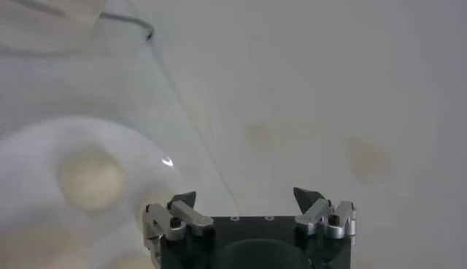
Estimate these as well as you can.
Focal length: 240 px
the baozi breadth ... 9.5 cm.
